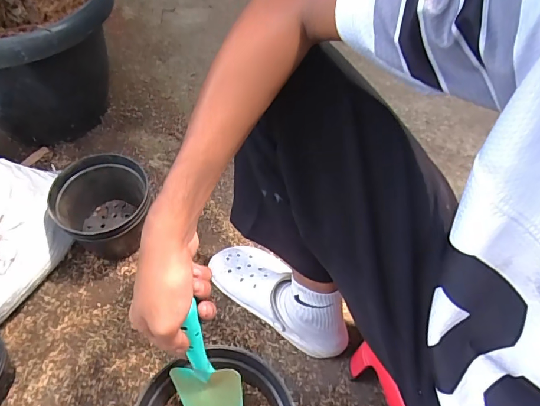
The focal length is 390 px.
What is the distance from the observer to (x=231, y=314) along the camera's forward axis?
2.436ft

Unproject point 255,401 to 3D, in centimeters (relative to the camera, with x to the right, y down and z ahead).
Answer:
(-1.9, 23.8, 49.2)

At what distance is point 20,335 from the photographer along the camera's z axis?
672 millimetres

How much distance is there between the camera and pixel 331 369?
27.75 inches

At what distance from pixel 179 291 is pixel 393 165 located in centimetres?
26.6

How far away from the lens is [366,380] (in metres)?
0.70

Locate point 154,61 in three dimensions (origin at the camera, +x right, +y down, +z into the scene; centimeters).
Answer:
(-34.5, -42.2, 111.3)

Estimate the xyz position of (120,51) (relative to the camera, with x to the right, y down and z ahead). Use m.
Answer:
(-0.449, -0.452, 1.103)

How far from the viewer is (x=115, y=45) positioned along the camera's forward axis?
1.11m

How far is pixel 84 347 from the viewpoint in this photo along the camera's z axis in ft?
2.06

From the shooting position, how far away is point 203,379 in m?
0.44

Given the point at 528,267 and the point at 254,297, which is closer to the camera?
the point at 528,267

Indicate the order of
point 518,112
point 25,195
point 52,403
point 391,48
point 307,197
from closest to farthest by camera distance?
point 518,112
point 391,48
point 307,197
point 52,403
point 25,195

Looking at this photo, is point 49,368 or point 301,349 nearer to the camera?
point 49,368

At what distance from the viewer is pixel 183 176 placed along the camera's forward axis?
1.040 ft

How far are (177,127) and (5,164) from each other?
41.5cm

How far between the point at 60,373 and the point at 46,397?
33mm

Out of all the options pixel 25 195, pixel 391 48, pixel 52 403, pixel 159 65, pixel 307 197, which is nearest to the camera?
pixel 391 48

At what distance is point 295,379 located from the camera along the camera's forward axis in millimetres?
689

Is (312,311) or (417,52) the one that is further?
(312,311)

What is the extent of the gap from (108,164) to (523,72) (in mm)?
671

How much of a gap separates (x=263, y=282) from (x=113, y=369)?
27.5 centimetres

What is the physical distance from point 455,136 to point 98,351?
100.5 cm
